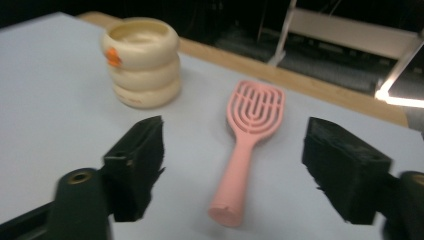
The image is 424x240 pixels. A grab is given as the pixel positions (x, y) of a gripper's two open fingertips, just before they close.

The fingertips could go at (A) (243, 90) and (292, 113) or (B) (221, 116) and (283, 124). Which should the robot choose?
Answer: B

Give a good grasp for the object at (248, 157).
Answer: [[218, 126], [278, 145]]

